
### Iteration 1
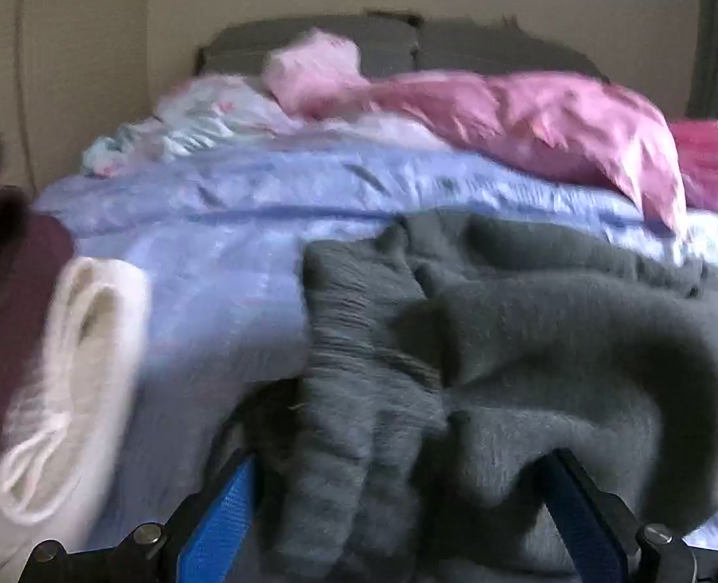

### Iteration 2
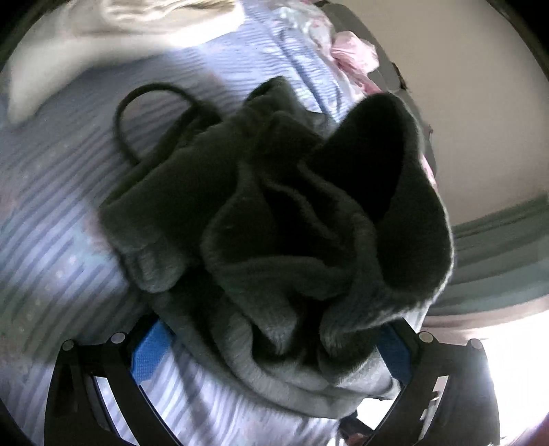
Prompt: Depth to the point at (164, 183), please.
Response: About 67 mm.

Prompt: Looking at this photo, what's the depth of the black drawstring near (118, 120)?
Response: It's roughly 81 mm from the lens.

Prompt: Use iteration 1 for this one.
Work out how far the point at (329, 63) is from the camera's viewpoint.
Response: 877 mm.

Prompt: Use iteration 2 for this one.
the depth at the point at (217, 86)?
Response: 141 mm or so.

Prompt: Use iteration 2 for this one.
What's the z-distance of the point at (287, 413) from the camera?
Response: That's 125 mm.

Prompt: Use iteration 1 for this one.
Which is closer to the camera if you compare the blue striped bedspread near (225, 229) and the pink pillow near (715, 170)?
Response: It looks like the blue striped bedspread is nearer.

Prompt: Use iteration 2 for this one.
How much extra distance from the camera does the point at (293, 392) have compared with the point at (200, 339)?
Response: Around 22 mm deeper.

